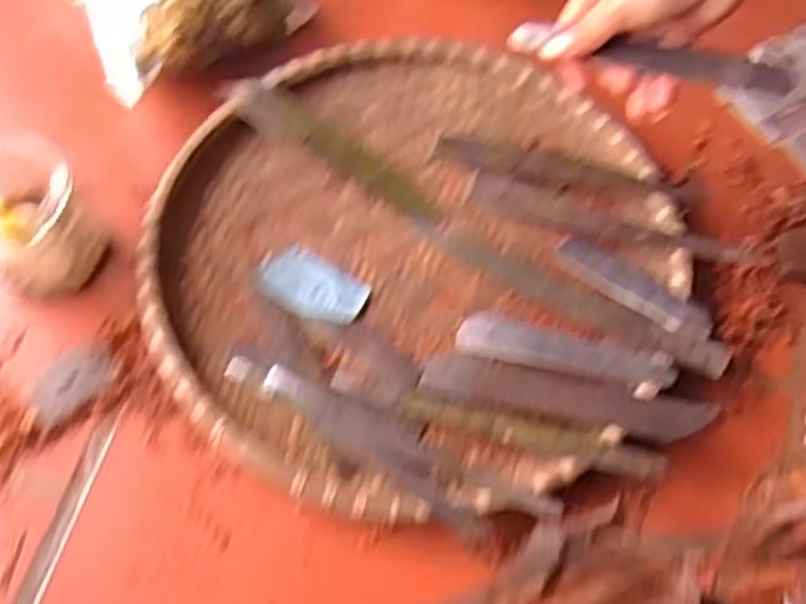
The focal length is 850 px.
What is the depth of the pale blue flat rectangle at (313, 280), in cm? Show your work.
Opposite edges: (263, 260), (360, 315)
Real span ~ 7.3 cm
Span in pixels = sqrt((360 - 263)**2 + (315 - 260)**2) = 112 px
Distance = focal length * real span / span in pixels = 850 * 7.3 / 112 = 55.4 cm
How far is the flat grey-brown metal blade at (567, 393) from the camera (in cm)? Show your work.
Opposite edges: (422, 370), (705, 426)
Real span ~ 17.2 cm
Span in pixels = sqrt((705 - 422)**2 + (426 - 370)**2) = 288 px
Distance = focal length * real span / span in pixels = 850 * 17.2 / 288 = 50.8 cm
